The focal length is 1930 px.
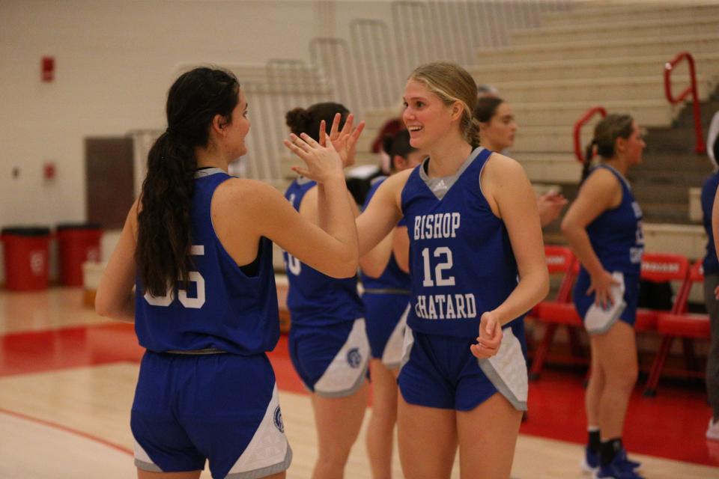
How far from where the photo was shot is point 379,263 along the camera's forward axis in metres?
7.47

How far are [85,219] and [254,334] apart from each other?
21.0m

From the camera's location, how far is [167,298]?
15.4 ft

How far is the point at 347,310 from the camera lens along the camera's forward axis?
7371 millimetres

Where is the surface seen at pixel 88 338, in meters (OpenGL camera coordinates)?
(-2.48, -0.91, -17.70)

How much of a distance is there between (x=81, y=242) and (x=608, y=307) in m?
15.9

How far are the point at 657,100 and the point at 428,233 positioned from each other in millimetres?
12750

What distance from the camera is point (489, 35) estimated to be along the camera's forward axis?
1114 inches

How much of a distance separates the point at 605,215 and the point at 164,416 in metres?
5.04

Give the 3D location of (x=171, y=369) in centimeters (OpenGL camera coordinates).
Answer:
(-46, -32, -473)

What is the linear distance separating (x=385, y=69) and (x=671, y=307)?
14.8 meters

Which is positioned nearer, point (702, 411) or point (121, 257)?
point (121, 257)

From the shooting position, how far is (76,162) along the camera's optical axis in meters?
25.2

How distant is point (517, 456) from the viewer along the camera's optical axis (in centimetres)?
1031

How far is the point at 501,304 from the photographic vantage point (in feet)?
17.5

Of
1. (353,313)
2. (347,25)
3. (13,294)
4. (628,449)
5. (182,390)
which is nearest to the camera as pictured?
(182,390)

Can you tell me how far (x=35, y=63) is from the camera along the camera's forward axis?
24.4 meters

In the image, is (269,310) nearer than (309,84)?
Yes

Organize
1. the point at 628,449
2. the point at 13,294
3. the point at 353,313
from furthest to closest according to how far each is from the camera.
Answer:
the point at 13,294 > the point at 628,449 > the point at 353,313

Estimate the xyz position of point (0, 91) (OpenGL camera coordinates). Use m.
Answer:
(-4.43, 1.82, -23.81)

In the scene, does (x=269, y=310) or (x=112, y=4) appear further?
(x=112, y=4)

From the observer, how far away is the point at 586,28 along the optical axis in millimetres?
23016

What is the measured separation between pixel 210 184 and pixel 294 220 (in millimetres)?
223
